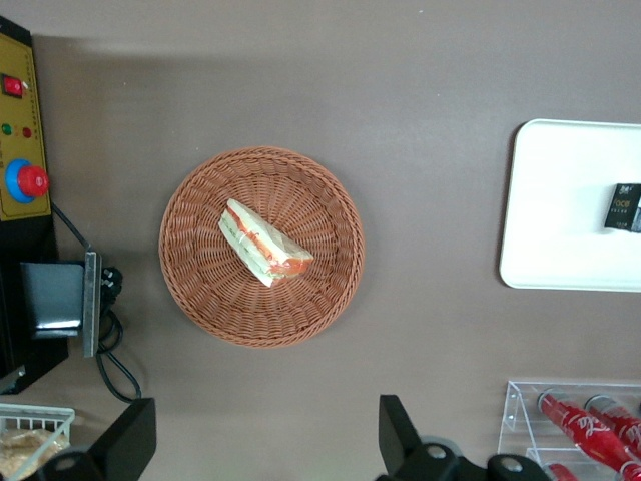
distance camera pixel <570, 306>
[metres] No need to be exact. It's 0.64 metres away.
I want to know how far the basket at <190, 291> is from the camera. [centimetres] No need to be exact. About 58 centimetres.
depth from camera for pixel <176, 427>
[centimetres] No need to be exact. It's about 65 centimetres away.
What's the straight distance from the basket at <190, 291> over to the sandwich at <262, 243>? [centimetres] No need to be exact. About 15 centimetres apart.
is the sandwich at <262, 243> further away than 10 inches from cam yes
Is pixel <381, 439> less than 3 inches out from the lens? no
